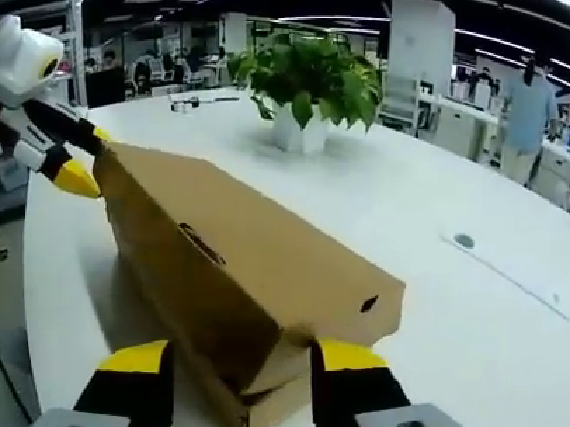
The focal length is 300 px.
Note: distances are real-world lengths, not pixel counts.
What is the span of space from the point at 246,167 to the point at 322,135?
23.6 centimetres

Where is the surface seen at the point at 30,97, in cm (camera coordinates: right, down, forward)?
(-24.2, -11.6, 19.1)

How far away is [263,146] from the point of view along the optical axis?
0.753 m

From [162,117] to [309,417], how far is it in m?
1.092

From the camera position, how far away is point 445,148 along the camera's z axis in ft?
9.079

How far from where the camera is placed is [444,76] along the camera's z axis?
14.673ft

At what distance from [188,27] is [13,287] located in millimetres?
6231

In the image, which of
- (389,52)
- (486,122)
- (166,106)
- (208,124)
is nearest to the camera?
(208,124)

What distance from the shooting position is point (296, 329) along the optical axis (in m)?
0.106

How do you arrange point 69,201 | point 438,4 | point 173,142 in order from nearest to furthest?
point 69,201, point 173,142, point 438,4

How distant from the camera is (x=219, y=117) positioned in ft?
3.356

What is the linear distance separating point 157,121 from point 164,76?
4.946 meters

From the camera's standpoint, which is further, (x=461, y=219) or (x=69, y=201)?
(x=461, y=219)

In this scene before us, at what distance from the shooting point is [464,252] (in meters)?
0.418

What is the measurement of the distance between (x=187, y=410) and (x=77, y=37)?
87.38 inches

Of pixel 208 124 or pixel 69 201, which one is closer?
pixel 69 201

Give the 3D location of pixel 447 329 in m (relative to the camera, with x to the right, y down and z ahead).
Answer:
(0.191, 0.130, 0.286)

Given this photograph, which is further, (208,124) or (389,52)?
(389,52)

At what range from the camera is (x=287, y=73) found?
59.0cm

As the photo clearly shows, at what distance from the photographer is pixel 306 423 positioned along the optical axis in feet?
0.639

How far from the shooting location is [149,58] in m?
4.905

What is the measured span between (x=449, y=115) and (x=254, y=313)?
3211 mm

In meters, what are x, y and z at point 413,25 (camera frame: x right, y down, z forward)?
(2.545, -3.435, 4.357)
